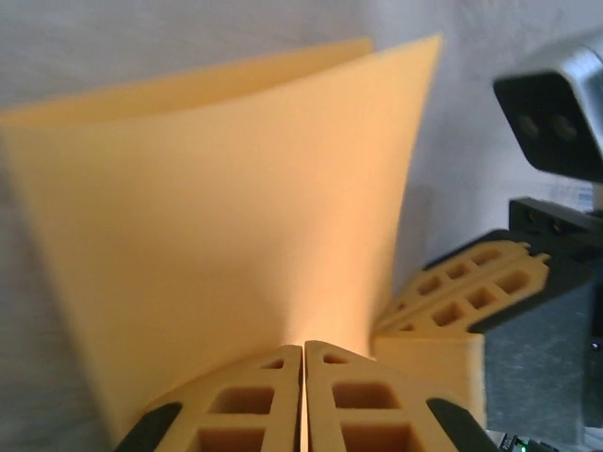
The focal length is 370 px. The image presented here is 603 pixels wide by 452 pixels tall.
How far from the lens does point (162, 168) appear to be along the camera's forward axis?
0.06m

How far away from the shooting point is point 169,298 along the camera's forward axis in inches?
2.75

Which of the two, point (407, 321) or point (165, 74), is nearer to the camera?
point (165, 74)

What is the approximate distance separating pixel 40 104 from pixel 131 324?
0.126ft

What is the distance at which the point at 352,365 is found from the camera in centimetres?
7.6

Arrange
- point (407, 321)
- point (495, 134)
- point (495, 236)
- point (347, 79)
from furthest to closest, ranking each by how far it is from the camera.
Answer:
point (495, 134) > point (495, 236) > point (407, 321) > point (347, 79)

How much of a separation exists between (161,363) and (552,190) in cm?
38.8

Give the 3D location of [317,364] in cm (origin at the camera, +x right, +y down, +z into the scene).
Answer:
(0.4, 3.0, 7.7)

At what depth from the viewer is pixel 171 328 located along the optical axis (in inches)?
2.81

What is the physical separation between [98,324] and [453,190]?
15.4 cm

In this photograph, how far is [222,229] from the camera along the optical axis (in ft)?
0.25

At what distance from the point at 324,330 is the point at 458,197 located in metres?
0.10

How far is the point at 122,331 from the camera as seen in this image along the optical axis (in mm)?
65

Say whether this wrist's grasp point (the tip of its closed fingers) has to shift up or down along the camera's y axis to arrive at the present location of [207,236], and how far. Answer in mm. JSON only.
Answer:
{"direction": "up", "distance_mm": 32}

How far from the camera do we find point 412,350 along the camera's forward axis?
12.1 centimetres

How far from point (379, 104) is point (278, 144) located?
44mm

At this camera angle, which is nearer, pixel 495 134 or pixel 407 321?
pixel 407 321

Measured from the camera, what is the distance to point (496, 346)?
0.11 metres

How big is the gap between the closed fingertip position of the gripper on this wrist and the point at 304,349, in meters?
0.01

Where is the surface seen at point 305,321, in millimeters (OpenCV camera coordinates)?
(2, 28, 103)

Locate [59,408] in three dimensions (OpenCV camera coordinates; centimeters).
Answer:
(-4.0, 3.1, 6.1)

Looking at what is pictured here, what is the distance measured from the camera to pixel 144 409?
71mm

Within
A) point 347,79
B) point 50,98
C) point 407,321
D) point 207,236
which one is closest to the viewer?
point 50,98

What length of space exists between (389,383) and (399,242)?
77 millimetres

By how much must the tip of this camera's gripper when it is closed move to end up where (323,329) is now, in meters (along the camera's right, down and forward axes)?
(0.007, -0.003, 0.017)

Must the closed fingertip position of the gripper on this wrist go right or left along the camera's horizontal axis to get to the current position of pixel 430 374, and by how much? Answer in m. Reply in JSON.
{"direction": "right", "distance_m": 0.042}

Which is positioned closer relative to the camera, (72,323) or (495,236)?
(72,323)
